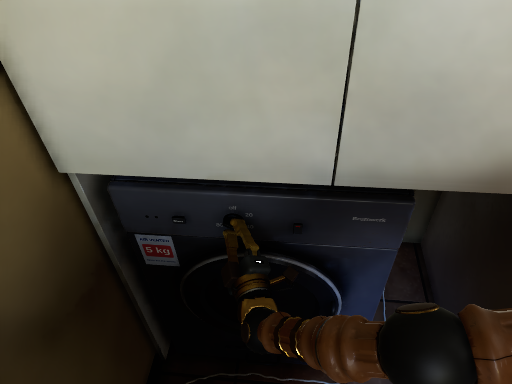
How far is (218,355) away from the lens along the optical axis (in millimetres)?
1290

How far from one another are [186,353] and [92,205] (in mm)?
763

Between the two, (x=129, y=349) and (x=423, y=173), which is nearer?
(x=423, y=173)

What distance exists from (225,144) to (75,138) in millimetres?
249

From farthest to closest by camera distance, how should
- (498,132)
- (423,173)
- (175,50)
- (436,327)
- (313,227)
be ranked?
(313,227), (423,173), (498,132), (175,50), (436,327)

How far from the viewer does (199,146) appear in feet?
2.02

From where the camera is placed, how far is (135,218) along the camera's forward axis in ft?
2.69

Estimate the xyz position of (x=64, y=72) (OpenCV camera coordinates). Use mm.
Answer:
(-272, -170, 549)

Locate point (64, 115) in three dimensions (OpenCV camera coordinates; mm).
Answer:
(-299, -119, 603)

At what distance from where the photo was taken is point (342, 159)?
0.60 m

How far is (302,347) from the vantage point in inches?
18.84

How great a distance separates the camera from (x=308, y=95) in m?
0.53

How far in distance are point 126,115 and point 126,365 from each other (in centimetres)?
76.0

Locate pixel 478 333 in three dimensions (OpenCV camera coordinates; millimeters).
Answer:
(202, 128, 351)

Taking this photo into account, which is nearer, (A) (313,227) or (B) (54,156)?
(B) (54,156)

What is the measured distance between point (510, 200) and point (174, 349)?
1.12 m

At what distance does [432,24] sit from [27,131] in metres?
0.60

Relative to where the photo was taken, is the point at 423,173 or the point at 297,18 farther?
the point at 423,173

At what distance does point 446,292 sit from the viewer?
4.362 ft

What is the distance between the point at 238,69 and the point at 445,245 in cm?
114.4

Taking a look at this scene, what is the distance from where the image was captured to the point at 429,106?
1.721ft

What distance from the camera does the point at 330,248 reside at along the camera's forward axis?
82.7 cm

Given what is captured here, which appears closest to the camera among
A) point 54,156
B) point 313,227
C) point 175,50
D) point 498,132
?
point 175,50
